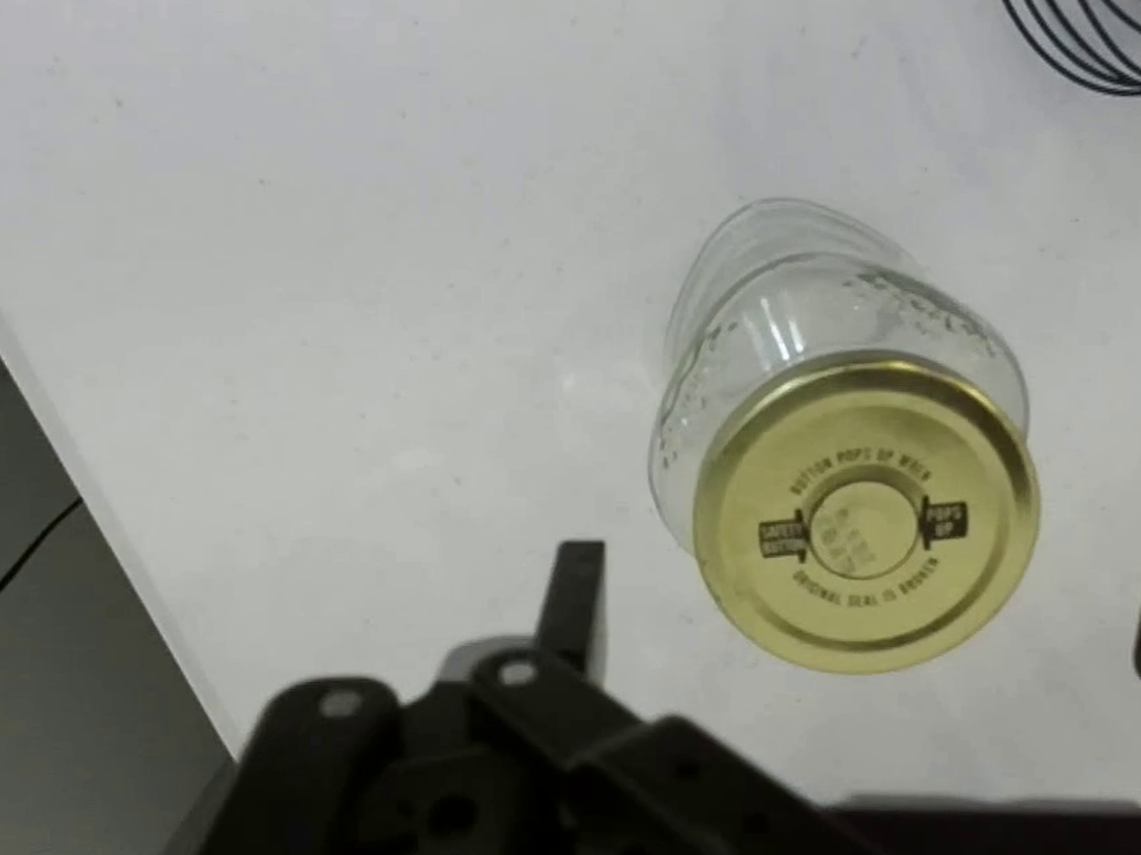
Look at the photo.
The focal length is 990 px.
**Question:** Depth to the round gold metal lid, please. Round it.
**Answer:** 18 centimeters

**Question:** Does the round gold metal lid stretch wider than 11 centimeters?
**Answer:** no

